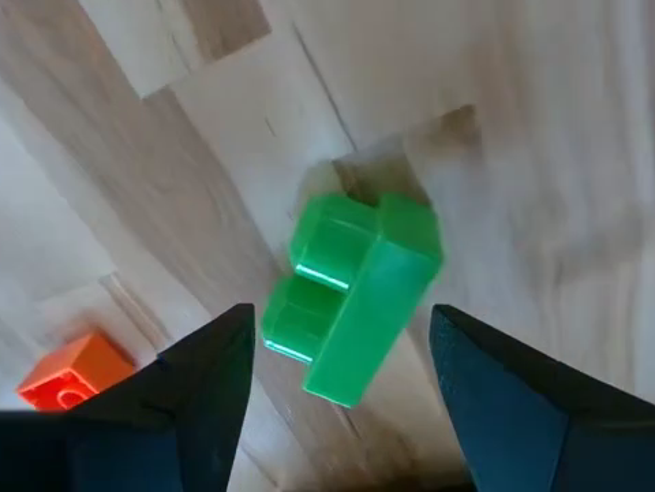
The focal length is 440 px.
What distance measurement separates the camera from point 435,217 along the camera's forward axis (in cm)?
14.0

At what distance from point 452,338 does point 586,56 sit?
3.31 inches

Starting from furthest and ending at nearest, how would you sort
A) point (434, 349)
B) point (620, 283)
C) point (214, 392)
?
1. point (620, 283)
2. point (434, 349)
3. point (214, 392)

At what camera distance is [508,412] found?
0.245 feet

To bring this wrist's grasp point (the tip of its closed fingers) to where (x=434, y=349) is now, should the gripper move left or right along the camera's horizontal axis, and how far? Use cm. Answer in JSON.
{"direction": "right", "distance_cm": 2.0}

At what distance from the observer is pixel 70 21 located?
11.6 cm

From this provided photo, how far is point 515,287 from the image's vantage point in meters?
0.156

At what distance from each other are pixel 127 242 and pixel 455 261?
0.370 feet

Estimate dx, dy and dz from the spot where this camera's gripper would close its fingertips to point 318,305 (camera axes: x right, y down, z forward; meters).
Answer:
(-0.009, -0.002, 0.023)

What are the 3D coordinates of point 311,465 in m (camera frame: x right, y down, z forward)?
(-0.008, 0.106, 0.211)

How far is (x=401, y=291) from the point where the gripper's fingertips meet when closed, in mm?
19

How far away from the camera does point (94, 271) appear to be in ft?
0.516

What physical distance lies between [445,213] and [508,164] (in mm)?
23

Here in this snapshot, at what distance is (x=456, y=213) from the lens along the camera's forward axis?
142 millimetres

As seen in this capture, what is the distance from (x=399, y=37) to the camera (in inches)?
4.59

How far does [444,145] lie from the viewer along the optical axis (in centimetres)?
13.1

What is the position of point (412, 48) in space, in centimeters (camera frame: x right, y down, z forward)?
(2.2, -5.2, 11.8)

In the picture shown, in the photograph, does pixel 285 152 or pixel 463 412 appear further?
pixel 285 152

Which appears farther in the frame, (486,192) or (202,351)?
(486,192)

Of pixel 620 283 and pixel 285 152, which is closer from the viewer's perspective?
pixel 285 152

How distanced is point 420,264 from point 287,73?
6.3 centimetres

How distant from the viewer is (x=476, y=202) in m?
0.140

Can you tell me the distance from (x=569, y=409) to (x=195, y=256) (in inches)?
4.81

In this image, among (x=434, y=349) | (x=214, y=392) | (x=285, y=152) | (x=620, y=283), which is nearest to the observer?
(x=214, y=392)

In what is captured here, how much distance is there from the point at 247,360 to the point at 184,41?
0.282 ft

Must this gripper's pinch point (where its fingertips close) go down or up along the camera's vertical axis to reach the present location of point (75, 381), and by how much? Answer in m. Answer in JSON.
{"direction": "down", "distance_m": 0.030}

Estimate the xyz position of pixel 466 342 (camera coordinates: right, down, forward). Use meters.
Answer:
(0.027, 0.019, 0.088)
